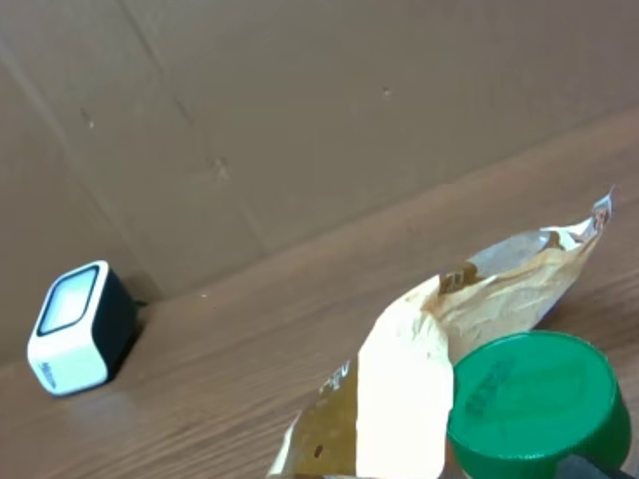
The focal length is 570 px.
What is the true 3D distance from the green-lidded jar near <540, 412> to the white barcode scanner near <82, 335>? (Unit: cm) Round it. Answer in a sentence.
Going straight from the green-lidded jar near <540, 412> to the white barcode scanner near <82, 335> covers 47 cm.
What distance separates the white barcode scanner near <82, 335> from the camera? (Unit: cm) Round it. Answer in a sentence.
From the viewpoint of this photo, the white barcode scanner near <82, 335> is 56 cm away.
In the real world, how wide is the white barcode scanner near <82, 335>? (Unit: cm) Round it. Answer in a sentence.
Edge to edge, the white barcode scanner near <82, 335> spans 10 cm.
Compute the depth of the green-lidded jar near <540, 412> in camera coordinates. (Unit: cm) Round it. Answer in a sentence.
From the lens, the green-lidded jar near <540, 412> is about 20 cm away.
